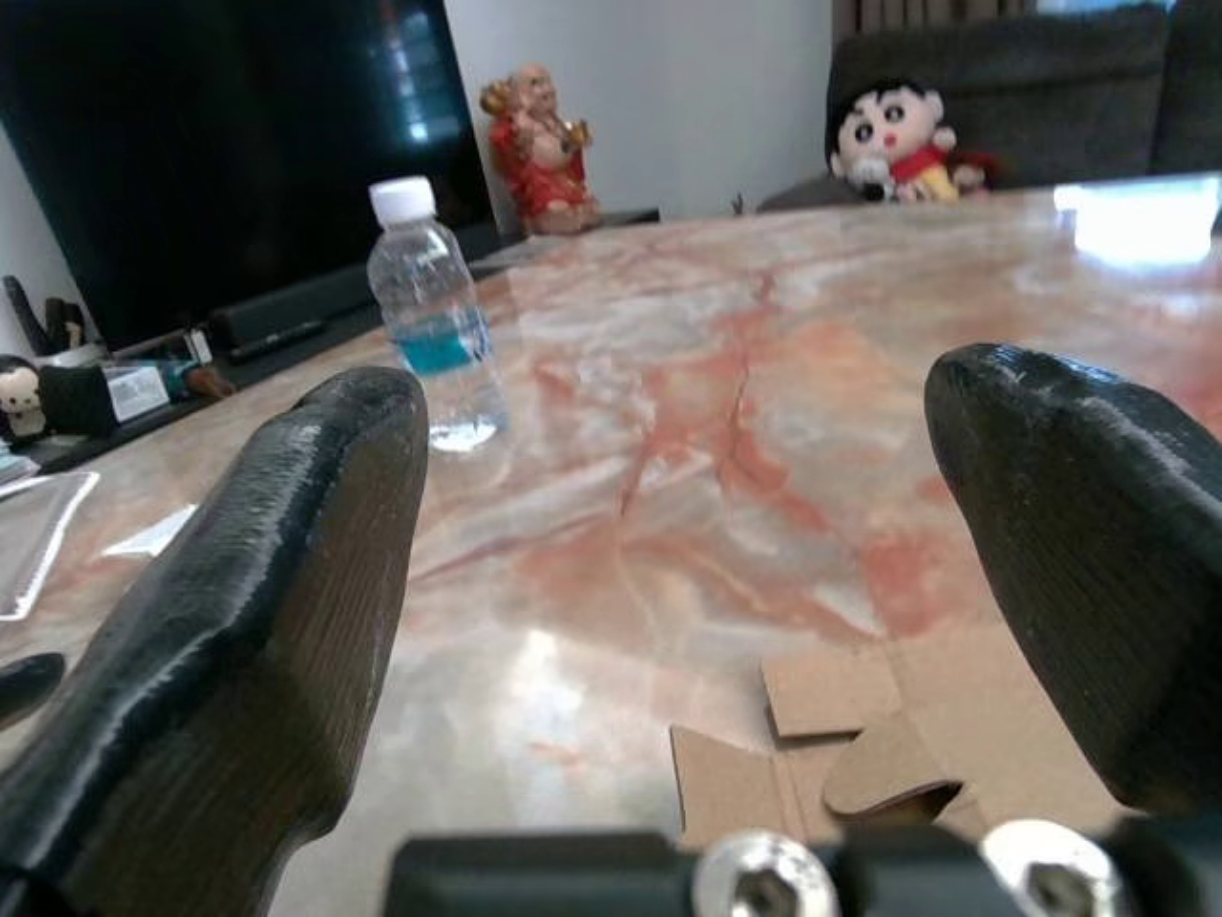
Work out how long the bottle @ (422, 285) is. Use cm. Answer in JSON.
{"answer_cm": 14.0}
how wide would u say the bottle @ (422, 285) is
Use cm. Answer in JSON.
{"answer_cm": 4.7}
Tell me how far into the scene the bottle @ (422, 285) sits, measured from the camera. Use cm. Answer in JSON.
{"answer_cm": 38.6}
